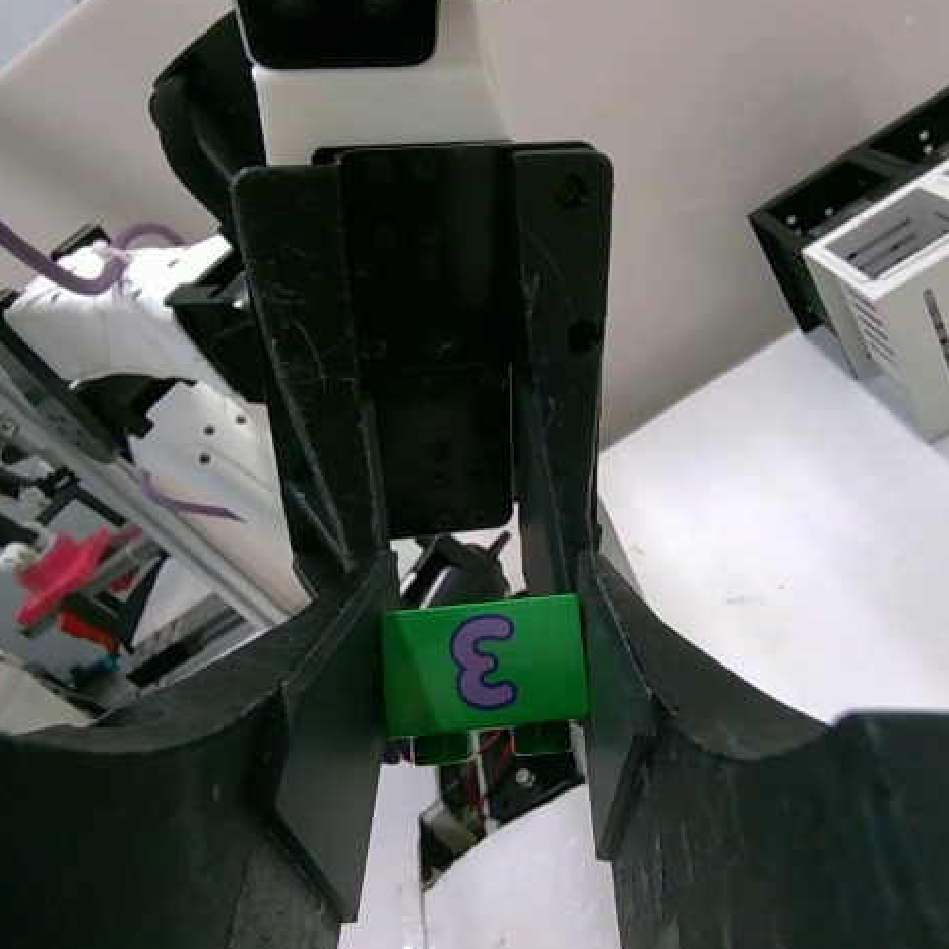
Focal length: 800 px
Q1. Determine how far the end effector tips are from the green lego @ <482, 675>. Answer in mm. Digits only.
A1. 26

